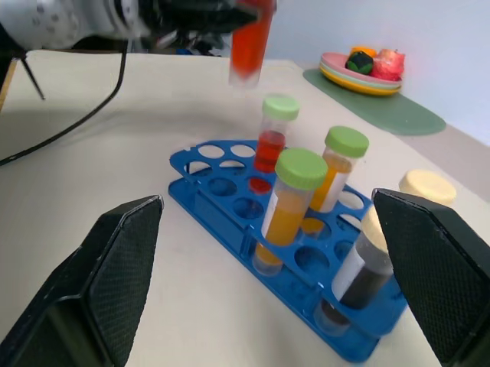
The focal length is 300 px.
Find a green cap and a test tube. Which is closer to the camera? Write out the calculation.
Green cap: pixel (300, 168), depth: about 19.1 cm
Test tube: pixel (346, 145), depth: about 23.2 cm
Depths: 19.1 < 23.2
Answer: green cap
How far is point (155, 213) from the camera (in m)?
0.095
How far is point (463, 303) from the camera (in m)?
0.062
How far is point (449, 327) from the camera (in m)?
0.065
